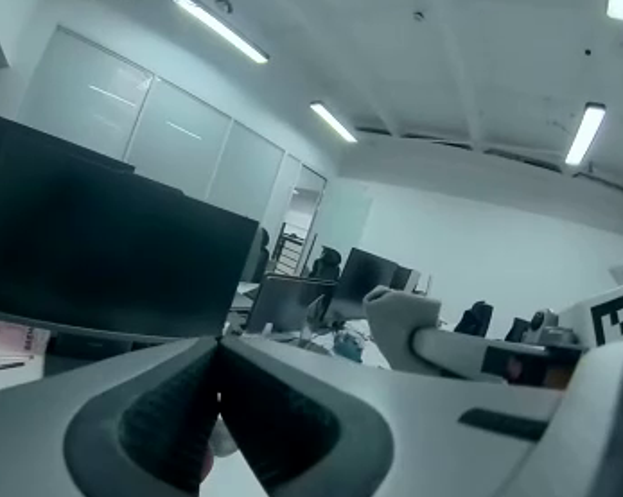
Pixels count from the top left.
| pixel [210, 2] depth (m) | 2.32 |
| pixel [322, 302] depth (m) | 1.19 |
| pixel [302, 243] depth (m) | 5.28 |
